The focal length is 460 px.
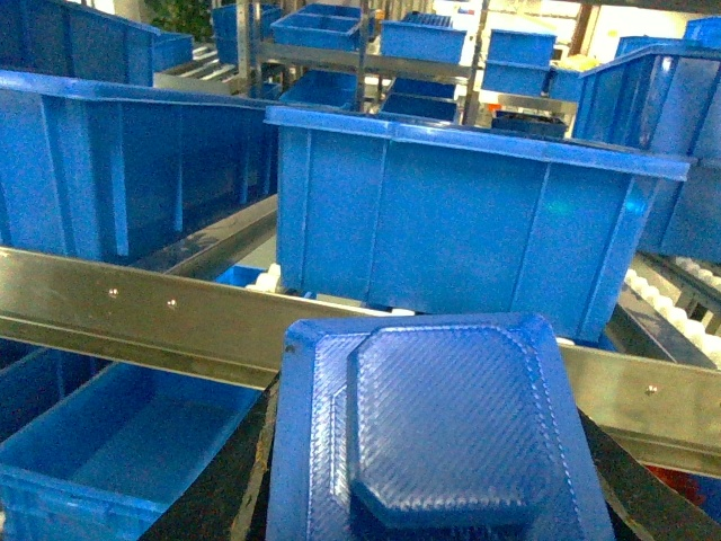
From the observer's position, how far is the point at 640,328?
1.363 ft

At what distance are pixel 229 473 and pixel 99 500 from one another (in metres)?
0.728

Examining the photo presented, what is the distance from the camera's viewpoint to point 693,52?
677 millimetres

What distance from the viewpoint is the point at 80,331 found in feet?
1.371

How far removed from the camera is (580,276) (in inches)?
15.66

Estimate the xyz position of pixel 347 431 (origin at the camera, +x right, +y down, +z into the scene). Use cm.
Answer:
(-0.3, 2.1, 6.3)

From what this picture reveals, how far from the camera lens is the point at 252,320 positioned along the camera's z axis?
0.392 m

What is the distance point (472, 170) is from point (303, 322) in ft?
1.081

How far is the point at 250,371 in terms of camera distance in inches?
16.28

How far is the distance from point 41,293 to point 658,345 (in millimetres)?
549

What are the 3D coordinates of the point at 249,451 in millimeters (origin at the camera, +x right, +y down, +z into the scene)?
(-18, 25, 68)

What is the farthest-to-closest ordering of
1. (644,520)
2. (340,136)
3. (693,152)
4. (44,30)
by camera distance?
(44,30), (693,152), (340,136), (644,520)

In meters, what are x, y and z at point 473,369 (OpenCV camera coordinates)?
(0.015, 0.013, 0.067)

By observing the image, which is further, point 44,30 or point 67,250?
point 44,30

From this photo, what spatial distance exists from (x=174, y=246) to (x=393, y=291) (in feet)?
0.787

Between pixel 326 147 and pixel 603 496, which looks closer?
pixel 603 496

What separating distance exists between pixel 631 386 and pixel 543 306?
9.5cm

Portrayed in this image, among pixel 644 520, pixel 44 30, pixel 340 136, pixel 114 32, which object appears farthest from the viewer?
pixel 114 32

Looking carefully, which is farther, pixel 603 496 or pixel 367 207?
pixel 367 207

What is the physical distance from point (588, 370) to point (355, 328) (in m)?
0.349

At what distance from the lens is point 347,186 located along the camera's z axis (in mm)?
399

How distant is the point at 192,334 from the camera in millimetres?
409

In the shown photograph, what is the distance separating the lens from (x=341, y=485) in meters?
0.061
